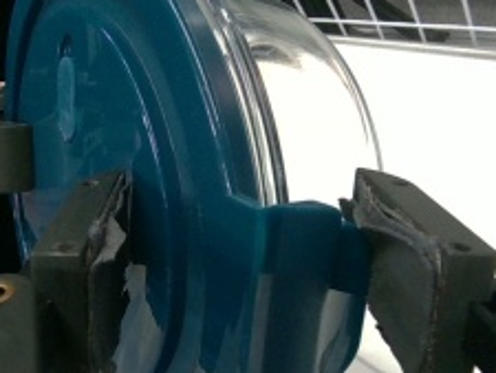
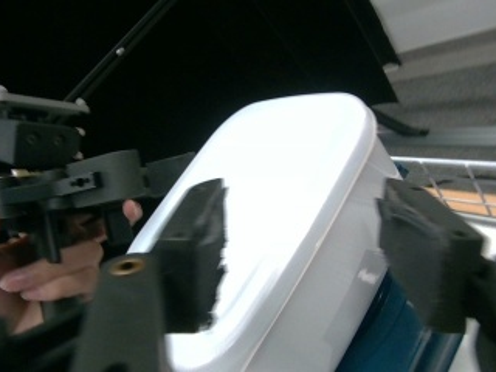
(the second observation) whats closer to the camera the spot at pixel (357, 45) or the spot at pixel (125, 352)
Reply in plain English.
I'd say the spot at pixel (125, 352).
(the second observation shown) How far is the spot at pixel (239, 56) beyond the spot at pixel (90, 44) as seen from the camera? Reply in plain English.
It's 27.6 centimeters farther away.
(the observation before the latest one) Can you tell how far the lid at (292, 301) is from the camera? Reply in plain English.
Close to 7.6 centimeters.
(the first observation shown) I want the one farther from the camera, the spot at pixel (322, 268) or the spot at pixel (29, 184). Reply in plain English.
The farther one is the spot at pixel (29, 184).
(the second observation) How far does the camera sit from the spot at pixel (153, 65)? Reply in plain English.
Its depth is about 120.5 centimeters.
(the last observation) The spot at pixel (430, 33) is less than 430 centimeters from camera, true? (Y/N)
Y
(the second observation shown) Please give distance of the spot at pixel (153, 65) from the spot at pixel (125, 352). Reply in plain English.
approx 127.5 centimeters
